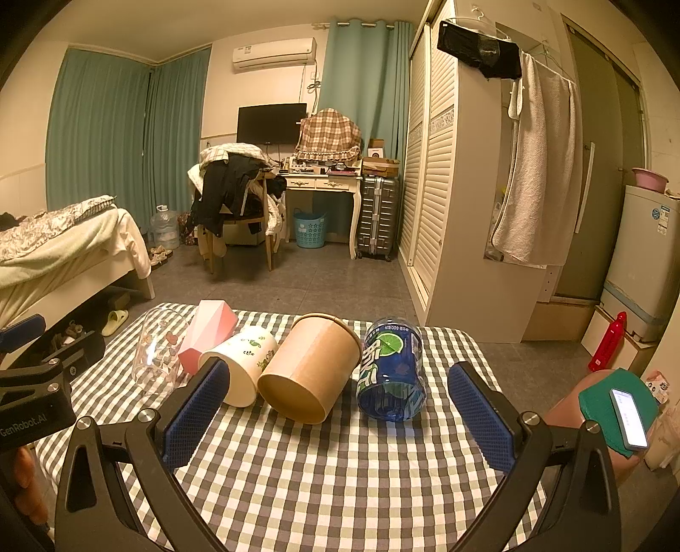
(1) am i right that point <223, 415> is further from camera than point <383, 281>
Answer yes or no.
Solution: No
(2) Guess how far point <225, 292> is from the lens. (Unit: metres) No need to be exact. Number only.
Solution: 1.5
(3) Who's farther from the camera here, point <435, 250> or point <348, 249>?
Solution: point <348, 249>
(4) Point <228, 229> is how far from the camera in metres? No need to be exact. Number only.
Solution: 2.2
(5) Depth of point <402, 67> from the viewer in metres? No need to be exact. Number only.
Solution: 1.8
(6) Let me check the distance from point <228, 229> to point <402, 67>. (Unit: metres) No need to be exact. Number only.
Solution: 2.3
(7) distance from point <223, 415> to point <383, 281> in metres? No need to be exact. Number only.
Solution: 1.7
